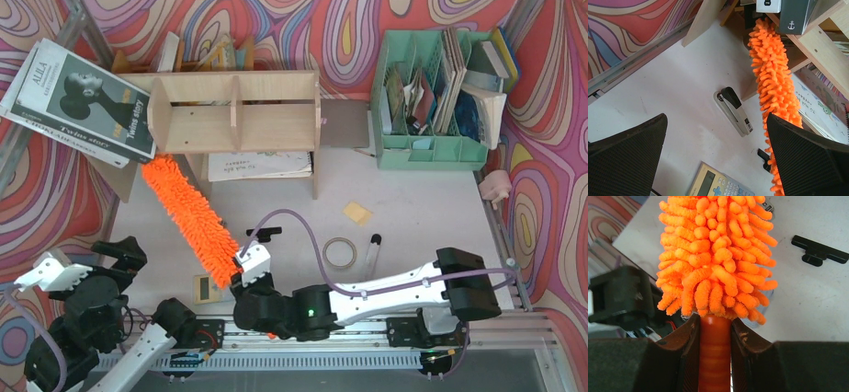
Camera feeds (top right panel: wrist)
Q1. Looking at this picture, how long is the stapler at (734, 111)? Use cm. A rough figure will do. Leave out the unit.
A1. 14

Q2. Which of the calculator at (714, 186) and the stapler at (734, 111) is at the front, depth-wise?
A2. calculator

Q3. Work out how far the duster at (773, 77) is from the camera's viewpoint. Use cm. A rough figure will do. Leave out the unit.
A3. 29

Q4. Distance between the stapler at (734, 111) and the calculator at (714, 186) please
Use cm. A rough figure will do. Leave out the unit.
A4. 19

